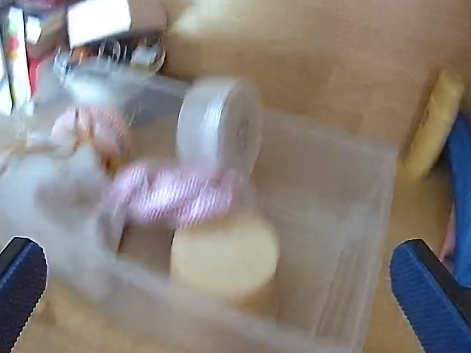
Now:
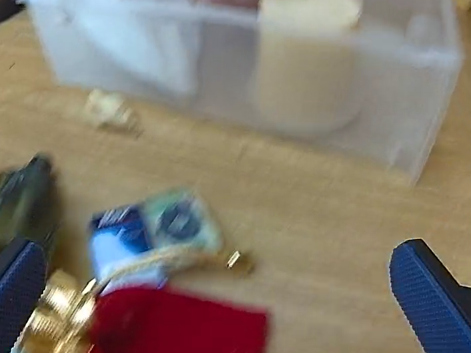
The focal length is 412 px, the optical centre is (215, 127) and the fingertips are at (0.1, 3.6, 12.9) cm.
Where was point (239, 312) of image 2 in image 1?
out of view
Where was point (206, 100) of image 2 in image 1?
[117, 303]
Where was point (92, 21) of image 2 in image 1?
[11, 212]
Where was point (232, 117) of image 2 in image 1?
[140, 323]
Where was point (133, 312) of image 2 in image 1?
out of view
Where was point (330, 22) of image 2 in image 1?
[240, 282]
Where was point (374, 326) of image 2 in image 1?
out of view
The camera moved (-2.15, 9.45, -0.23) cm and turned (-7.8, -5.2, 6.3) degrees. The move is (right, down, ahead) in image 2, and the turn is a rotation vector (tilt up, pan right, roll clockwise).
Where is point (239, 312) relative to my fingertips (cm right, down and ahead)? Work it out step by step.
Same point in image 1: out of view, so can't triangulate
Depth by eye ≈ 15.4 cm
Right of the camera ≈ 1.0 cm
Down from the camera ≈ 7.4 cm
Offset = (right, down, depth) − fingertips = (1.0, 7.4, 15.4) − (0.1, 3.6, 12.9) = (0.9, 3.8, 2.5) cm
Between the fingers? no
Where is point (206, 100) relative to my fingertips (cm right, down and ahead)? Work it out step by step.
Same point in image 1: (117, 303)
Lens distortion: too large to triangulate
Depth by eye ≈ 23.7 cm
Right of the camera = (x − centre x) × depth / focal length = (206 − 215) × 23.7 / 412 = -0.5 cm
Down from the camera = (y − centre y) × depth / focal length = (100 − 127) × 23.7 / 412 = -1.6 cm
Offset = (right, down, depth) − fingertips = (-0.5, -1.6, 23.7) − (0.1, 3.6, 12.9) = (-0.6, -5.2, 10.8) cm
Between the fingers? no
